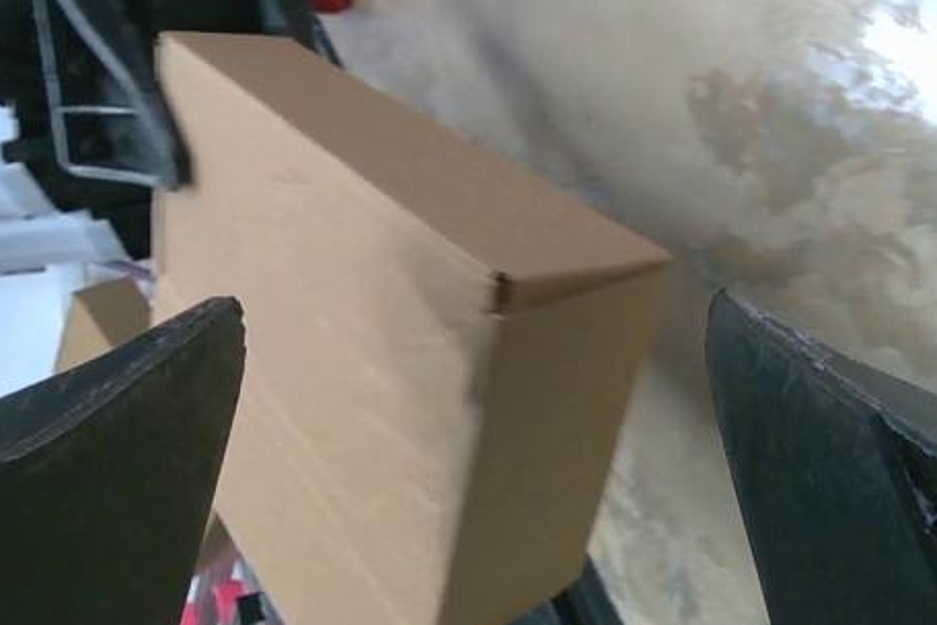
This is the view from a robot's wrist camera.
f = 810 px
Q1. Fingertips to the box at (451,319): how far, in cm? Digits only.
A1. 0.7

